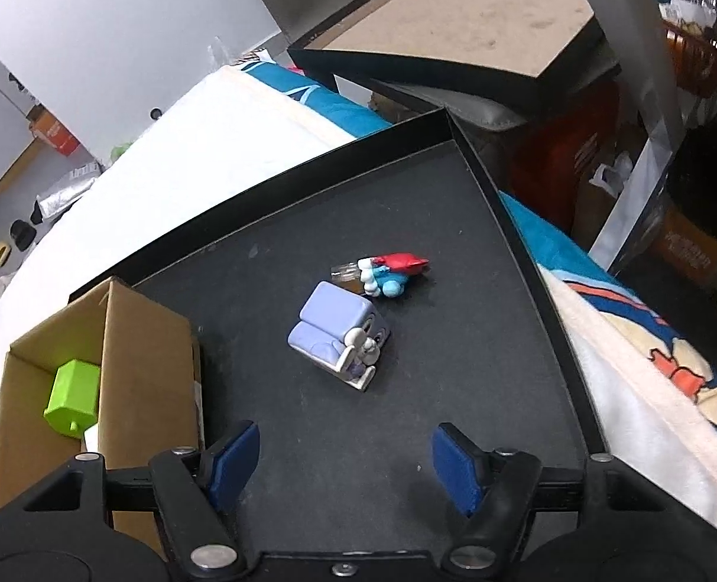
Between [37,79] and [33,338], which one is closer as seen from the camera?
[33,338]

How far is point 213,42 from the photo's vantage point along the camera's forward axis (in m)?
1.32

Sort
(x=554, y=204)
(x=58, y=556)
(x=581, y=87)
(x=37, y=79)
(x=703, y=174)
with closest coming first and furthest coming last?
(x=58, y=556)
(x=581, y=87)
(x=703, y=174)
(x=554, y=204)
(x=37, y=79)

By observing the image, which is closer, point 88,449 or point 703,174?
point 88,449

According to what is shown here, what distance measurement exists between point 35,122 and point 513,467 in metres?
2.38

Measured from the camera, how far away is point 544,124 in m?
0.38

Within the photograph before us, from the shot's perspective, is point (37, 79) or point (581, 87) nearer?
point (581, 87)

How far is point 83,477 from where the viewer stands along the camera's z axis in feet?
0.24

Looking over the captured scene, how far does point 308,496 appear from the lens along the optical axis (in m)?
0.25

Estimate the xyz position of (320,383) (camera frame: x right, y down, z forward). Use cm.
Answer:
(-2.5, 6.1, 28.5)

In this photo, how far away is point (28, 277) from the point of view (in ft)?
1.71

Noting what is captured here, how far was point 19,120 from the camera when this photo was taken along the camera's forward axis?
6.193 ft

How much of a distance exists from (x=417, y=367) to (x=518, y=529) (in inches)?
8.12

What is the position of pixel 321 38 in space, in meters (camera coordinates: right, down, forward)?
(-0.048, -0.357, 0.545)

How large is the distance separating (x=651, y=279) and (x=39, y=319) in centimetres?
79.2

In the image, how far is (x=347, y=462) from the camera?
0.829 ft

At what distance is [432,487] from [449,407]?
4.8 centimetres

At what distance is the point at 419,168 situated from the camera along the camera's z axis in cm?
34.0

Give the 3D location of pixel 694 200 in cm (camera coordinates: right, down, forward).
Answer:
(45.9, -13.5, 46.6)

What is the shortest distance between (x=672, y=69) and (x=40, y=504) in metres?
0.50

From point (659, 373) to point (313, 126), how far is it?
366mm

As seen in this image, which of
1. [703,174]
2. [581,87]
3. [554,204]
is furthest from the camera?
[554,204]

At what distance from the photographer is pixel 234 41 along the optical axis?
1371 millimetres
